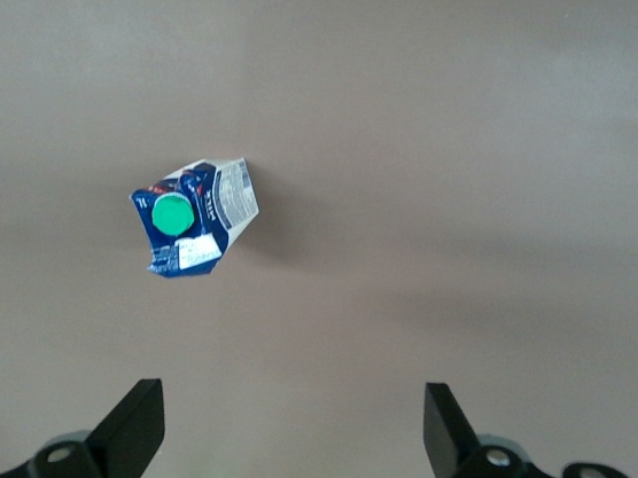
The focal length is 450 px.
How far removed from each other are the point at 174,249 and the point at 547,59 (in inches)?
18.00

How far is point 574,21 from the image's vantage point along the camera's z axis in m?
0.487

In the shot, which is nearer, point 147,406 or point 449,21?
point 147,406

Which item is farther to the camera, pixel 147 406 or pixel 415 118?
pixel 415 118

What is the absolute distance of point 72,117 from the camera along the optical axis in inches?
20.87

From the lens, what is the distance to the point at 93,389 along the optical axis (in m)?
0.629

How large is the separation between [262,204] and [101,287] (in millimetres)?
243

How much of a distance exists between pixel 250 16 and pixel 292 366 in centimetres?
44.3

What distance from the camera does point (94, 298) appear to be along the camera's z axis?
59.2 cm

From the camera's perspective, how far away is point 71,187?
553mm

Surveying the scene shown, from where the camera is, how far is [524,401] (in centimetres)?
61.7

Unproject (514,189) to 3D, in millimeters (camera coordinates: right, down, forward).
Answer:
(241, -61, 539)

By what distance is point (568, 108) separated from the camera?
512 millimetres

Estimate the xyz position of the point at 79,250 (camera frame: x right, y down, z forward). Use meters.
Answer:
(-0.308, 0.015, 0.575)

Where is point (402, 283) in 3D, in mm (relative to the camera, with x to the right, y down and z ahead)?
(108, 58, 575)

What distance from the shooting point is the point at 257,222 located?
1.836 ft

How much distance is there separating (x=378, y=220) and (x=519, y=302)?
0.218 m

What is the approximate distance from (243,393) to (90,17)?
1.668 feet

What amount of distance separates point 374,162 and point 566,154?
0.760ft

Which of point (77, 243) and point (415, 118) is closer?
point (415, 118)

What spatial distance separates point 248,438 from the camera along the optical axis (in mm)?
645

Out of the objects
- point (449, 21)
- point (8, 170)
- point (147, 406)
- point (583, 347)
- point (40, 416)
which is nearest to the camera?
point (147, 406)

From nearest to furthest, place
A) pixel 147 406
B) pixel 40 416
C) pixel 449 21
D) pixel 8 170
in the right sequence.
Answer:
pixel 147 406, pixel 449 21, pixel 8 170, pixel 40 416
